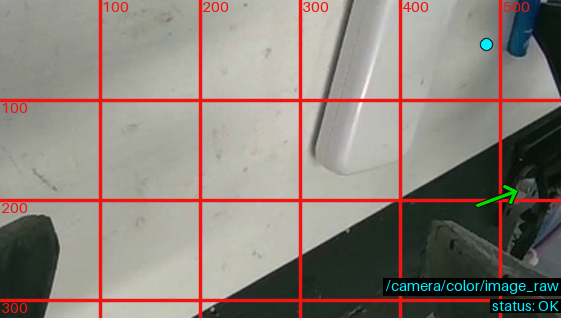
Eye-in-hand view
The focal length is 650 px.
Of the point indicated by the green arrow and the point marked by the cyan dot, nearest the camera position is the point marked by the cyan dot.
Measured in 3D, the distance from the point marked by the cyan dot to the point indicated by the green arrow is 15cm.
